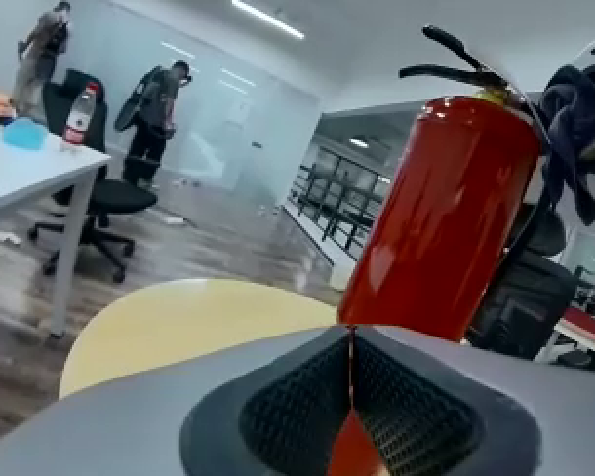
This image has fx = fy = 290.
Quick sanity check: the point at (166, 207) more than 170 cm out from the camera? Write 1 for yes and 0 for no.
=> 1
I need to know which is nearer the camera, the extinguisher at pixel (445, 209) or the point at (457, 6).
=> the extinguisher at pixel (445, 209)
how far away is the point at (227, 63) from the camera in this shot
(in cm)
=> 481.7 cm
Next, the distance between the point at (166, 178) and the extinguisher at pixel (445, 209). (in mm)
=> 4970 mm
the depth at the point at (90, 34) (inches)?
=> 157.2 in
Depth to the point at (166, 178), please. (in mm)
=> 4576 mm
